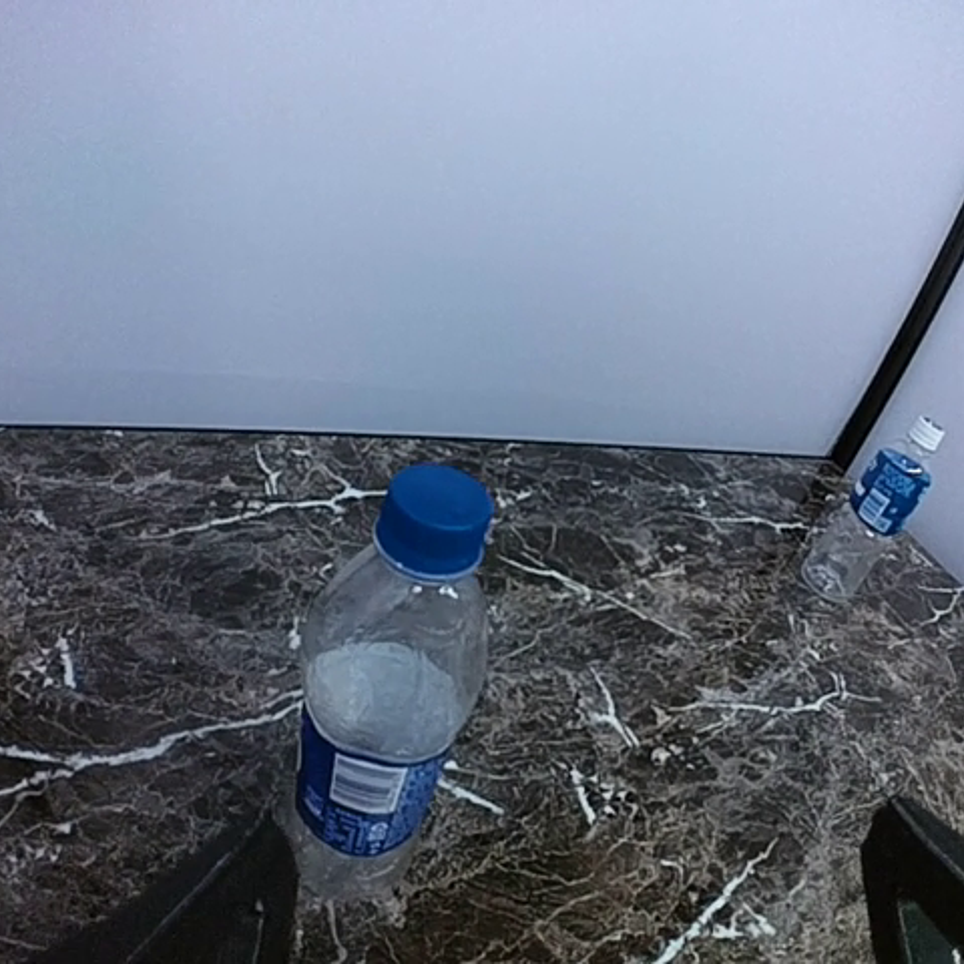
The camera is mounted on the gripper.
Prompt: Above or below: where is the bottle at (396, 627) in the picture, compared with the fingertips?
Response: In the picture, the bottle at (396, 627) is above the fingertips.

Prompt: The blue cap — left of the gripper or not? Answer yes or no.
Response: yes

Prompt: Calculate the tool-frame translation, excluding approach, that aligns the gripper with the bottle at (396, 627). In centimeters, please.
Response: The sideways and vertical offset from the gripper's axis to the bottle at (396, 627) is 5 cm to the left and 3 cm down.

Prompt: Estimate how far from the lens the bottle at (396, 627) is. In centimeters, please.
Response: Its depth is about 19 cm.

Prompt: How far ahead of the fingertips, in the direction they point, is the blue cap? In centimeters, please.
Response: 10 cm more.

